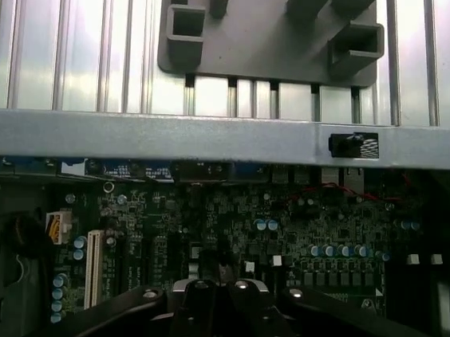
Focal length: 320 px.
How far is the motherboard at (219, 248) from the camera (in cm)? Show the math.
Real size ≈ 29.9 cm
Edges: (57, 252), (415, 244)
Apparent size = sqrt((415 - 57)^2 + (252 - 244)^2) = 358 px
Distance from the camera = focal length * real size / apparent size = 320 * 29.9 / 358 = 26.7 cm
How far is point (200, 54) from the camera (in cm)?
27.0
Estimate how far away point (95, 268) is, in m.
0.240
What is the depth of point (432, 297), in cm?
26.4
